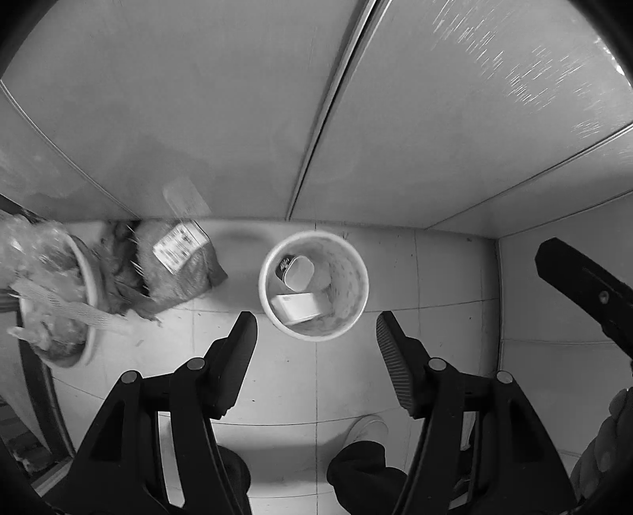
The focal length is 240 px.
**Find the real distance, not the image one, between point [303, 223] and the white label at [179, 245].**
28.0 cm

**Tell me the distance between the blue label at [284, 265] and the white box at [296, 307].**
8.2 cm

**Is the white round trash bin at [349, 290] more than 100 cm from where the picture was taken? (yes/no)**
no

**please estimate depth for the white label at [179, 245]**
44.9 cm

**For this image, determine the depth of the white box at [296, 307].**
40.9 cm

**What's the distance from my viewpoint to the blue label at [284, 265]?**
44.2 cm

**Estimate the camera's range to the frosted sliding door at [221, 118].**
19.3 cm

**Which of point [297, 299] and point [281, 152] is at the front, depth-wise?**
point [281, 152]

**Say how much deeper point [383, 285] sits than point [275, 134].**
34.7 cm

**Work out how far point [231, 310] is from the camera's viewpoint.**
49.8 cm

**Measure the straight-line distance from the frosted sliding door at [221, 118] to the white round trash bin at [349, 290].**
34.6 cm

